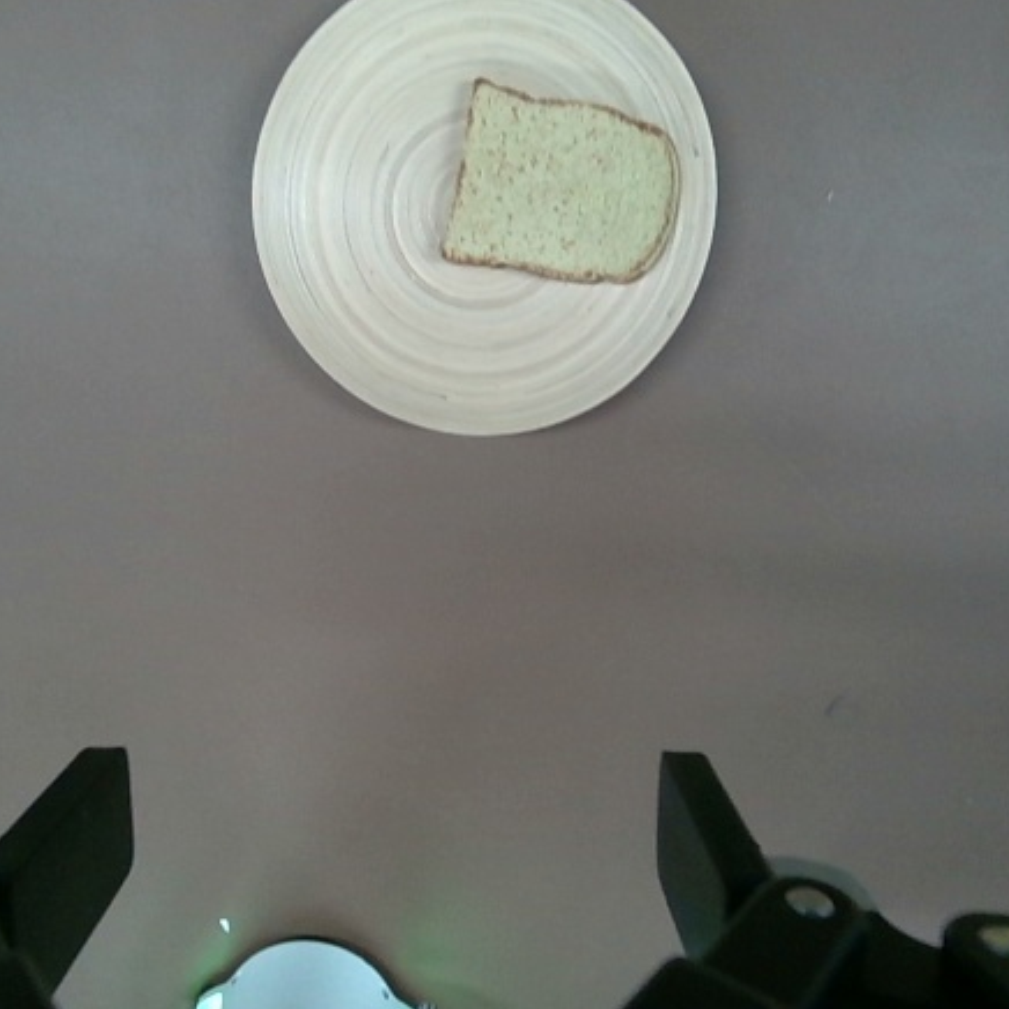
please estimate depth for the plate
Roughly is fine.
That's 612 mm.
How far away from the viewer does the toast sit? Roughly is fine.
586 mm.
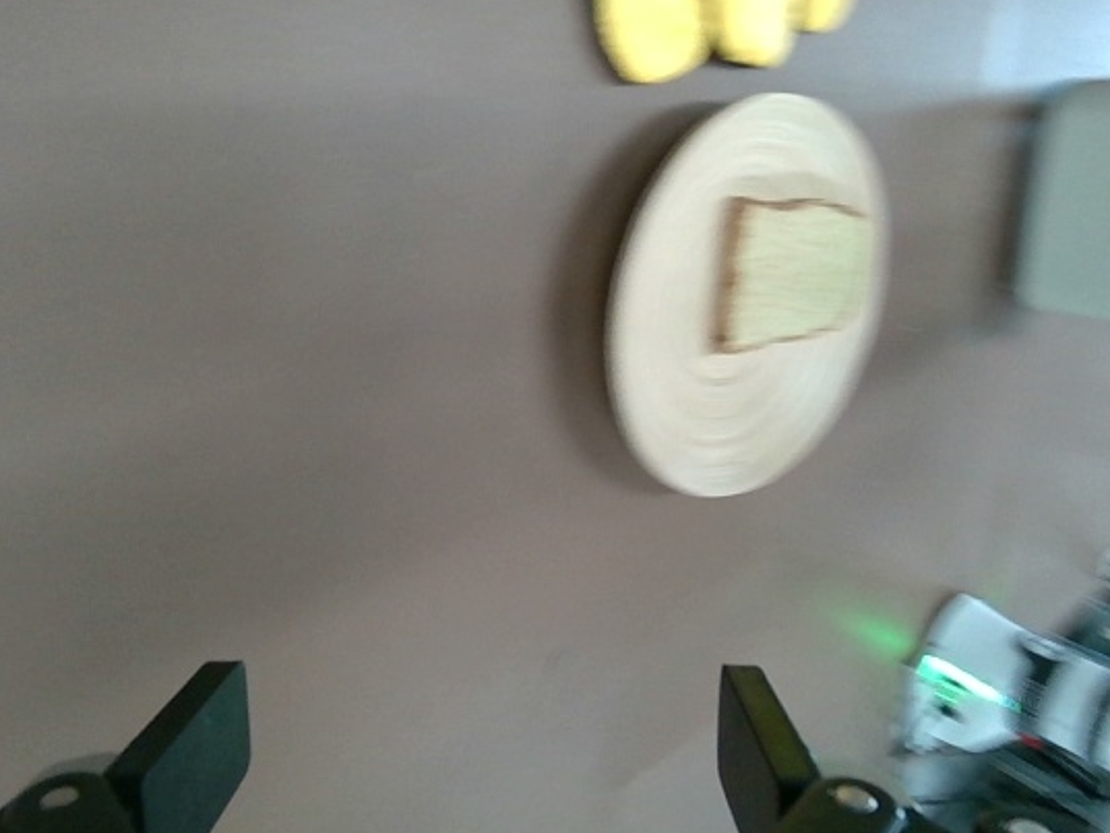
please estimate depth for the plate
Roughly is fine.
That's 647 mm.
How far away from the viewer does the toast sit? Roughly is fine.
619 mm.
